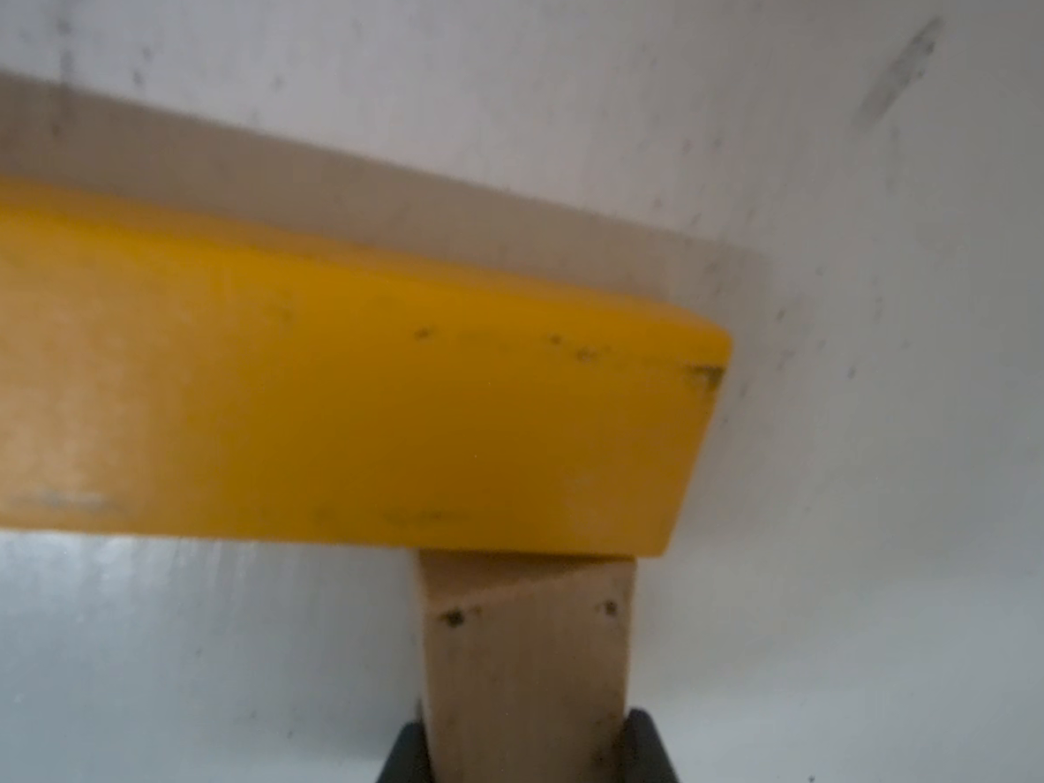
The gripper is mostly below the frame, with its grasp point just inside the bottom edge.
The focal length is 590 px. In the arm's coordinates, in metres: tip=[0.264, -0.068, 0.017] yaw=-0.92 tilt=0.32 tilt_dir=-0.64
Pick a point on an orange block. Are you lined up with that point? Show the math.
Orange block: pixel (192, 342)
Spot straight below the gripper: (506, 758)
Offset right in the picture ≈ -0.032 m
Offset up in the picture ≈ 0.068 m
Picture right, in the arm's axes = (cos(yaw), sin(yaw)) = (cos(-0.92), sin(-0.92)) = (0.606, -0.796)
Picture up, in the arm's axes = (-sin(yaw), cos(yaw)) = (0.796, 0.606)
Move = offset right · picture right + offset up · picture up = -0.032 · (0.606, -0.796) + 0.068 · (0.796, 0.606) = (0.035, 0.067) m
Target = tip + move = (0.264, -0.068) + (0.035, 0.067) = (0.299, -0.001) m
Distance to move = √(0.035² + 0.067²) = 0.076 m
Lined up (within 0.02 m)? 0.076 ≥ 0.02, so no
